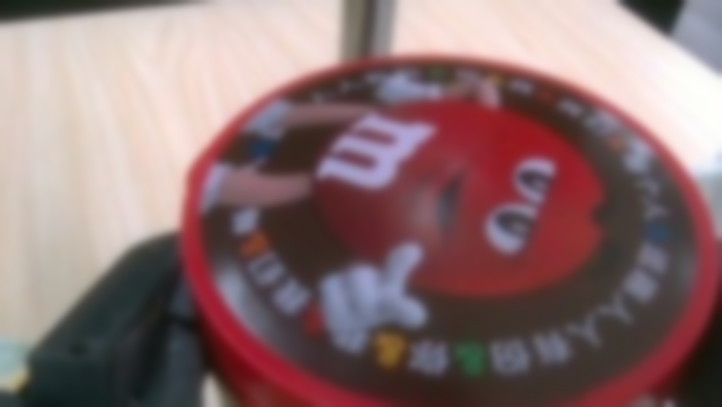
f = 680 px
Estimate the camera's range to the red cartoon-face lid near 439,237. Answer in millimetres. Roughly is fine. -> About 77 mm.
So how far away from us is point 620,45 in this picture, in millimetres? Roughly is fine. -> 477 mm from the camera.
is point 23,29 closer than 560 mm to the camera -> Yes.
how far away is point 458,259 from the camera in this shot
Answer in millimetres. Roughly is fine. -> Maybe 75 mm.
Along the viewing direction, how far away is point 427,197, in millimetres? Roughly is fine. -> About 82 mm.
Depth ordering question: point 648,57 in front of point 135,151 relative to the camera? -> No.
